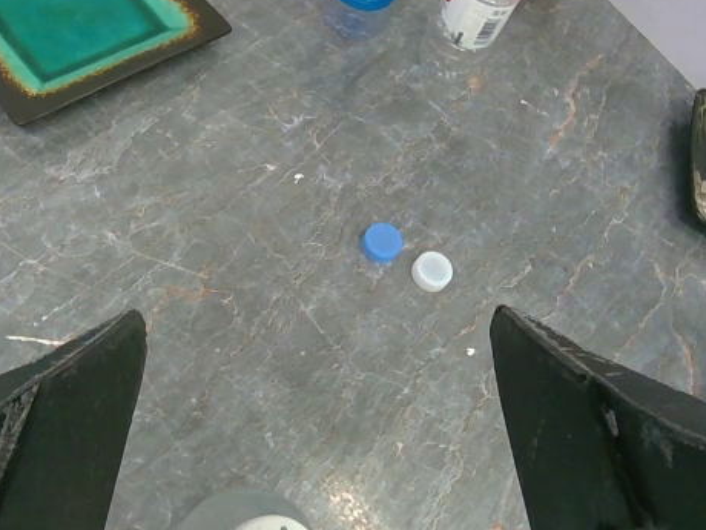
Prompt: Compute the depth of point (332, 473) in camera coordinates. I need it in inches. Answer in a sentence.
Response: From the lens, point (332, 473) is about 16.5 inches away.

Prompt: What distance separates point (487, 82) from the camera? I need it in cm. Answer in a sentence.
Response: Seen from the camera, point (487, 82) lies at a depth of 62.7 centimeters.

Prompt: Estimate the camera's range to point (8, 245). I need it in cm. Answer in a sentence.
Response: The z-distance from the camera to point (8, 245) is 42.3 centimeters.

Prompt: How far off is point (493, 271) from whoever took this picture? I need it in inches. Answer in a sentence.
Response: In this image, the depth of point (493, 271) is roughly 20.7 inches.

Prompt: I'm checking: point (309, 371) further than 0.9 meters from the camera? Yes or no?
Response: No.

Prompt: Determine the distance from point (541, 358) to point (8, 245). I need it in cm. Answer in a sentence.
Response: The segment joining point (541, 358) and point (8, 245) has a length of 42.0 centimeters.

